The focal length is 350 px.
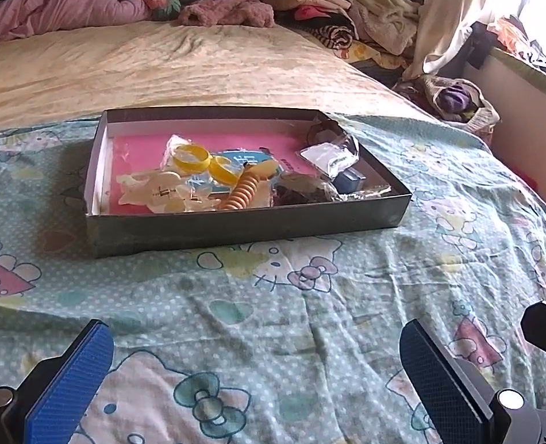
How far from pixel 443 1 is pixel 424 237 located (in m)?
1.797

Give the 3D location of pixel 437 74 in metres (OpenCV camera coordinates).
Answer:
(0.920, -0.814, 1.692)

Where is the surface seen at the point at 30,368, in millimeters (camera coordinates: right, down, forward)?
(-146, 89, 164)

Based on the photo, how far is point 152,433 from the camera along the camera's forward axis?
0.160m

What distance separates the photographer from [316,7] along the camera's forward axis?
149.7 centimetres

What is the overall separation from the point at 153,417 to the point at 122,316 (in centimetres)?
6.9

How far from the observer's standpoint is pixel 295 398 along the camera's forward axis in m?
0.196

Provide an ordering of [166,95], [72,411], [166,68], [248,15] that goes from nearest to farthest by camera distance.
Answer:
[72,411]
[166,95]
[166,68]
[248,15]

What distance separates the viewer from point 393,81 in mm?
1709

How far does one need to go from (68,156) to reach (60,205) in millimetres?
101

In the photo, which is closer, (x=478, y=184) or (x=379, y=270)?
(x=379, y=270)

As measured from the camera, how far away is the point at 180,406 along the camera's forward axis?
0.581 feet

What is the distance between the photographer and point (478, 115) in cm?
139.9

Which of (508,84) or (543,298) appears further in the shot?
(508,84)

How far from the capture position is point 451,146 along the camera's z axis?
0.594m

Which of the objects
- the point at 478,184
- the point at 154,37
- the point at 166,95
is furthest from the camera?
the point at 154,37

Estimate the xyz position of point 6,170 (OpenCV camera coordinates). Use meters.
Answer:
(-0.295, -0.059, 0.310)

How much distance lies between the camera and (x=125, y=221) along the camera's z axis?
241 mm

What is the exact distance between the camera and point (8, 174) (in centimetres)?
30.3

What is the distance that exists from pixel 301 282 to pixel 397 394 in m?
0.111

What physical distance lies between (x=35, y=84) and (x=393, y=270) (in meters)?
0.713

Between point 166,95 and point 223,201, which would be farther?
point 166,95

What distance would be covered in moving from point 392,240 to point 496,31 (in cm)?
201.0
